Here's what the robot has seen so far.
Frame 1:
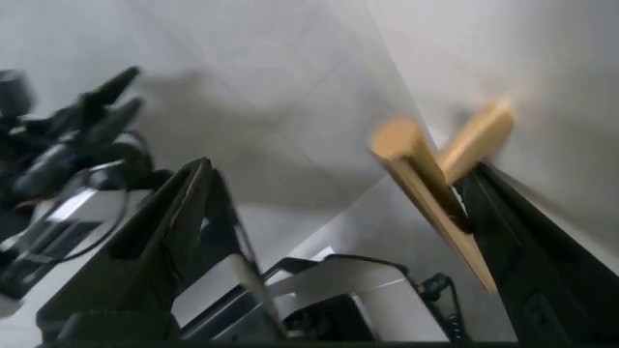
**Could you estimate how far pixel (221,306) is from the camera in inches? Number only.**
16

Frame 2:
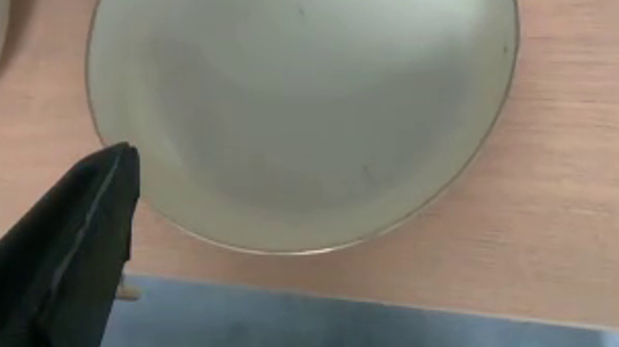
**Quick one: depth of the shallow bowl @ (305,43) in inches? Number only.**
10

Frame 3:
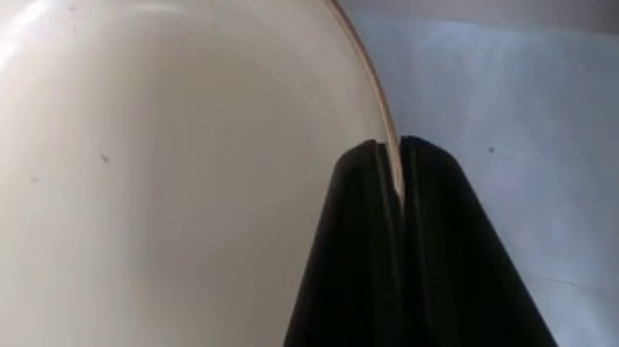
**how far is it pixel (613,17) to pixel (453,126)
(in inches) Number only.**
8

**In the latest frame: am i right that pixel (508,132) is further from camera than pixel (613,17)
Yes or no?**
yes

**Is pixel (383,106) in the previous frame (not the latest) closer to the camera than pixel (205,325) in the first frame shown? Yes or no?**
yes

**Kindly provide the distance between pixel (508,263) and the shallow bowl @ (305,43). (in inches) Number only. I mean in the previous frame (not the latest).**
4

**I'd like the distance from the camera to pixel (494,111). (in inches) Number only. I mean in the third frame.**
28

